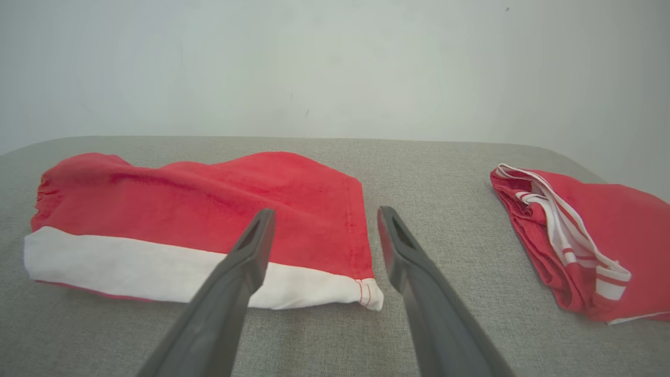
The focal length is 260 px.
Identify the one closer to the camera: the surface at (450, 20) or the surface at (148, 252).

When the surface at (450, 20) and the surface at (148, 252) are compared by distance to the camera, the closer is the surface at (148, 252).

What's the camera depth reading for the surface at (117, 324)?

The depth of the surface at (117, 324) is 17.4 centimeters.

What's the depth to the surface at (226, 316)?

From where the picture was taken, the surface at (226, 316) is about 6.8 centimeters away.

For this image, determine the depth of the surface at (151, 240).

The z-distance from the camera to the surface at (151, 240) is 19.0 centimeters.

Which of the surface at (549, 30) and the surface at (63, 319) is at the greater distance from the camera?

Of the pair the surface at (549, 30) and the surface at (63, 319), the one farther out is the surface at (549, 30).

How far is it from the surface at (450, 20) over to the surface at (151, 240)?

The segment joining the surface at (450, 20) and the surface at (151, 240) has a length of 58.7 centimeters.

